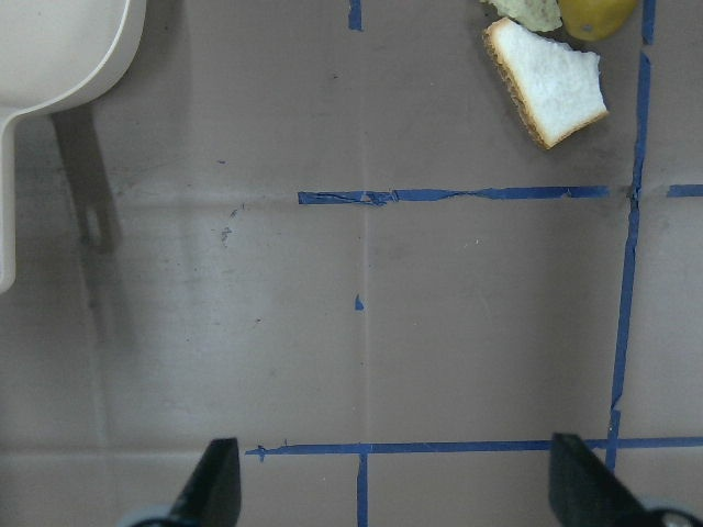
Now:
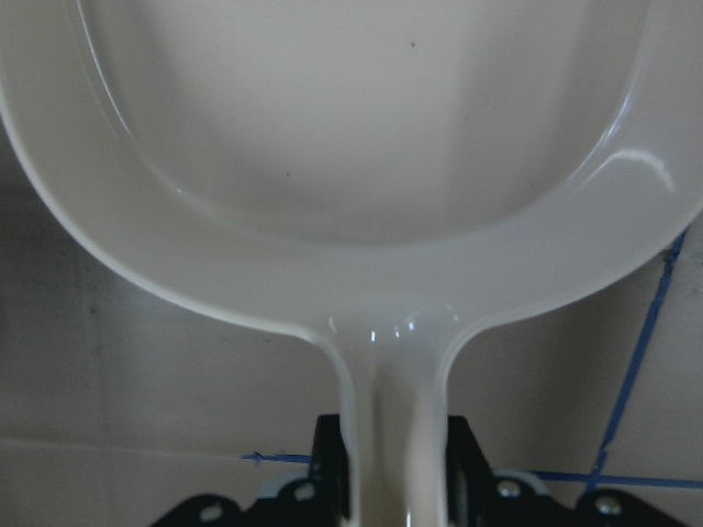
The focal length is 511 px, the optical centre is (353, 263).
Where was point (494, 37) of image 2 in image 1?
out of view
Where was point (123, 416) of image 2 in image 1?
hidden
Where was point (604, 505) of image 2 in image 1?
on the gripper
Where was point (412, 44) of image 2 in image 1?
out of view
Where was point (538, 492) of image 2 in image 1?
on the gripper
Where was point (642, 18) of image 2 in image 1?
out of view
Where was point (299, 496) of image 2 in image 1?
on the gripper
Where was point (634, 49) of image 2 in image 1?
out of view
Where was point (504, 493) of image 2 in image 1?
on the gripper
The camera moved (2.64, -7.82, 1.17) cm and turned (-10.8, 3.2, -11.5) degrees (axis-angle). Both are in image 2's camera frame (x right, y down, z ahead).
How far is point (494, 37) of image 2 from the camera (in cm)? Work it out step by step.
In image 1: out of view, so can't triangulate
Estimated depth: about 19.0 cm
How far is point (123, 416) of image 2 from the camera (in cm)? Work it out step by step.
In image 1: hidden, so can't triangulate
Estimated depth: about 46.3 cm
